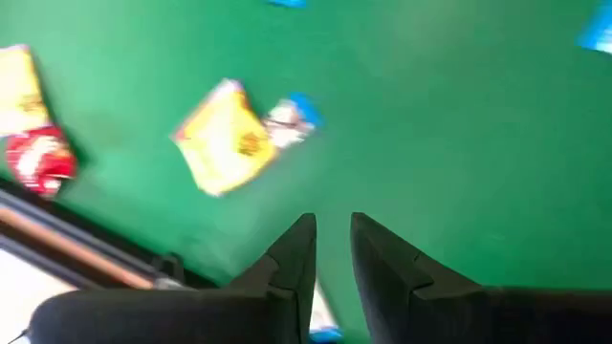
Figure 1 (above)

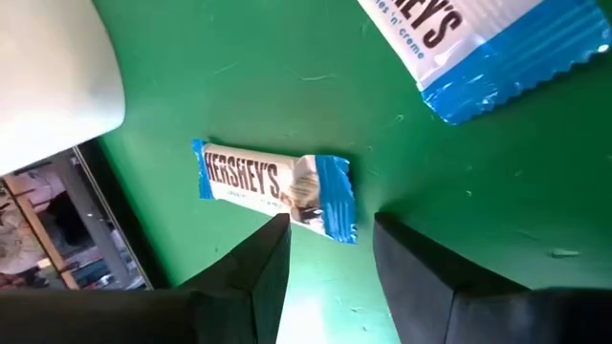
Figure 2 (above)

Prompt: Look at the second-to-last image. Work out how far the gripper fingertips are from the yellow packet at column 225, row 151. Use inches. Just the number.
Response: 7

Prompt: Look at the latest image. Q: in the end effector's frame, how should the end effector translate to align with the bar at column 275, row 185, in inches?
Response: left 1; up 0

